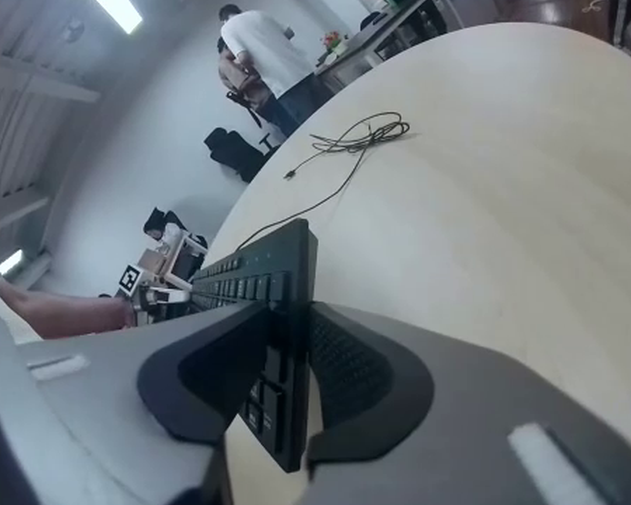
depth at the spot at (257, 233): 47.1cm.
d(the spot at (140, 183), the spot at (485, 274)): 294.6cm.
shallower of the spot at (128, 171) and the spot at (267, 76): The spot at (267, 76).
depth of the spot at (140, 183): 193.0cm.
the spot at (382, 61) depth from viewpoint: 93.9cm.
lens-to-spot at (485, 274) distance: 13.7cm.
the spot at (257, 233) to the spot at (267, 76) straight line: 144.1cm.
